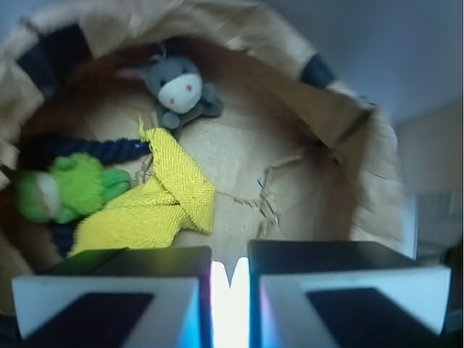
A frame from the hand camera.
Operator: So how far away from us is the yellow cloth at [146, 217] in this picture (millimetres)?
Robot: Approximately 162 millimetres.
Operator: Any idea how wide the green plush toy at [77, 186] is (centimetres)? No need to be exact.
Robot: Looks like 4 centimetres.
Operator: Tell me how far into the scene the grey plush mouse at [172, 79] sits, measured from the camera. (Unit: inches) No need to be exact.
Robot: 7 inches from the camera.
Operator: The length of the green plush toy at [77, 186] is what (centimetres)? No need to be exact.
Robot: My estimate is 7 centimetres.
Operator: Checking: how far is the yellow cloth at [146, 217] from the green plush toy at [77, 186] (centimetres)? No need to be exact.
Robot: 5 centimetres or so.
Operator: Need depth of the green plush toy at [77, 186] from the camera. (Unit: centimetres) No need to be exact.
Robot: It's roughly 16 centimetres from the lens.
